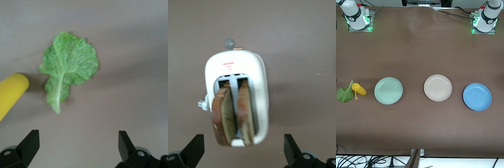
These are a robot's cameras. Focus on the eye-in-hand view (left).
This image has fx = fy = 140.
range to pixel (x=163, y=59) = 30.0 cm
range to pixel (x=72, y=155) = 42.1 cm
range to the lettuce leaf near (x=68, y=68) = 28.7 cm
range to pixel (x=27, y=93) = 33.3 cm
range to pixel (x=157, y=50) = 29.2 cm
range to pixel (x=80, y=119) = 36.5 cm
